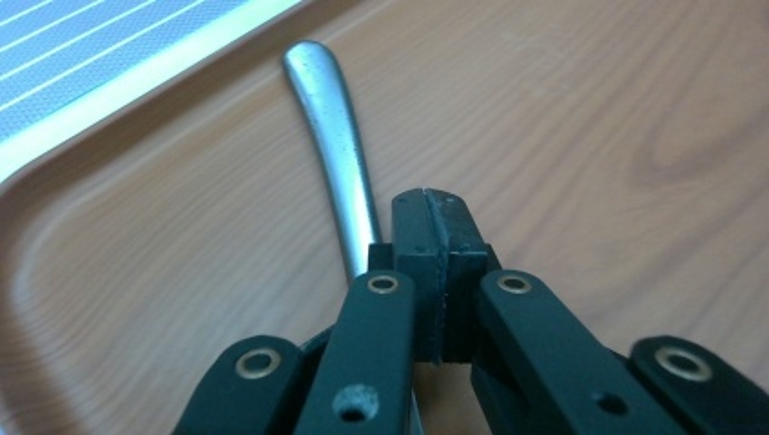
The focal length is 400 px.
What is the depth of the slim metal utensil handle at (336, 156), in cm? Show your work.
Actual span ≈ 1.2 cm
Endpoints: (322, 161), (362, 149)
Span in pixels = √((362 - 322)² + (161 - 149)²) = 42 px
Depth = focal length × actual span / span in pixels = 400 × 1.2 / 42 = 11.4 cm
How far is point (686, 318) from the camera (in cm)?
10.9
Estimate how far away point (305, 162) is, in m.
0.124
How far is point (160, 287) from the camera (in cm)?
10.8
